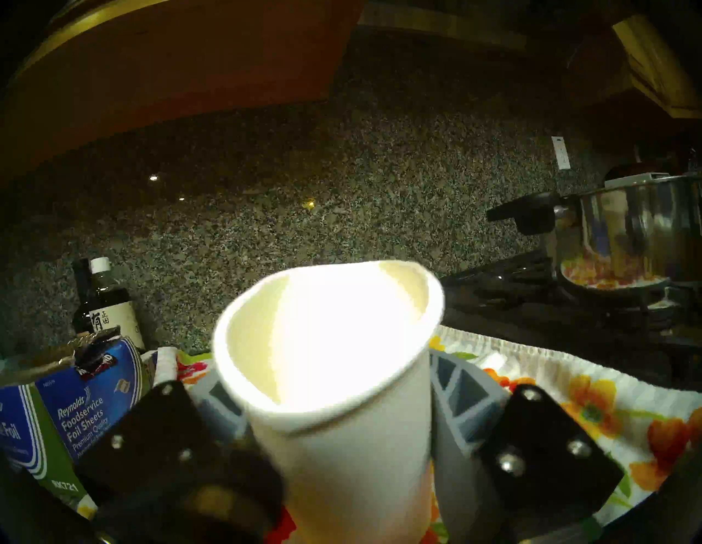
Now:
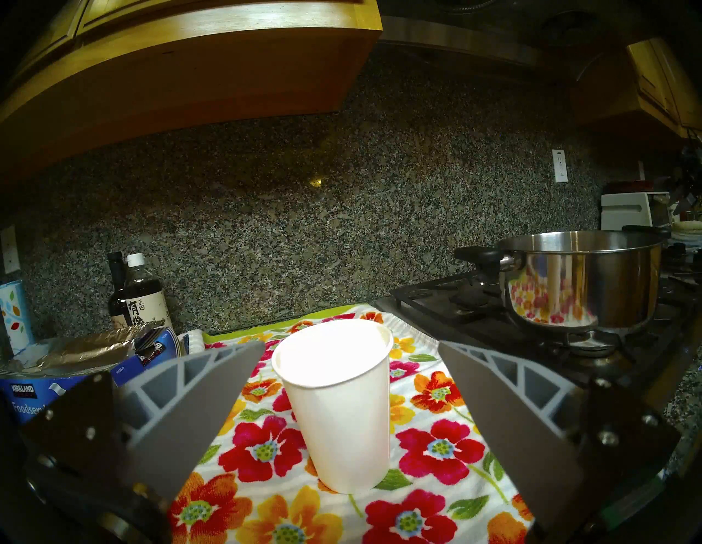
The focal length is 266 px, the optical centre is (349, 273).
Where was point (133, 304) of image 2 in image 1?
[96, 317]
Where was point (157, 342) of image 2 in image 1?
[106, 354]
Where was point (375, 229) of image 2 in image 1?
[376, 224]
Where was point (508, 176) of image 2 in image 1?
[512, 163]
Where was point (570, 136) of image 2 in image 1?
[567, 123]
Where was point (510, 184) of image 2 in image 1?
[514, 172]
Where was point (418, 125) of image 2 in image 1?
[414, 111]
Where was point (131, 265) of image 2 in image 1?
[94, 271]
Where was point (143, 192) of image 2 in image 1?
[114, 194]
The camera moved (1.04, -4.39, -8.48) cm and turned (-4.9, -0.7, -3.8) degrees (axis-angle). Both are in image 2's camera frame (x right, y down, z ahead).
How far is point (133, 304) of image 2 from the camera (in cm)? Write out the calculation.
Same point in image 1: (96, 317)
Lens distortion: too large to triangulate
Depth by eye ≈ 42.5 cm
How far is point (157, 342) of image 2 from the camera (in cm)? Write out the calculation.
Same point in image 1: (106, 354)
Lens distortion: too large to triangulate
Depth by eye ≈ 30.3 cm
